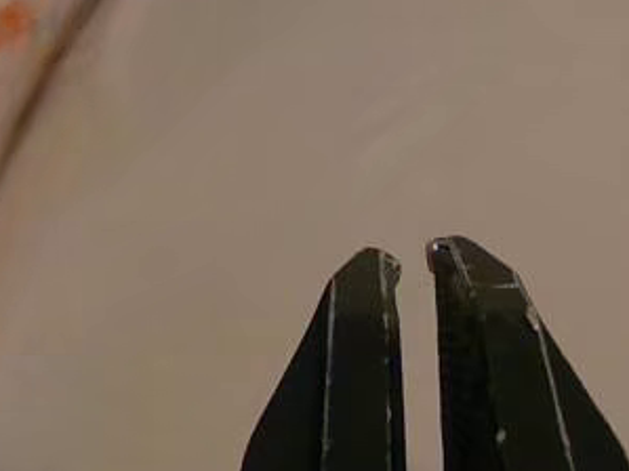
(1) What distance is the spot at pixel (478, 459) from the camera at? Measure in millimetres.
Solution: Roughly 78 millimetres.
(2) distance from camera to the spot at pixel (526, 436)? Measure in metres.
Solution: The spot at pixel (526, 436) sits about 0.073 metres away.
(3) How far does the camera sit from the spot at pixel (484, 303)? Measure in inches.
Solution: I'd say 3.4 inches.
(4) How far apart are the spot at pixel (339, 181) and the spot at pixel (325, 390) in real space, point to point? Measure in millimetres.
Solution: Close to 474 millimetres.
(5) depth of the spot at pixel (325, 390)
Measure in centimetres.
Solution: Roughly 8.0 centimetres from the viewpoint.
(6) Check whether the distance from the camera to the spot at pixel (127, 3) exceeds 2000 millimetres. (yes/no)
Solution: No
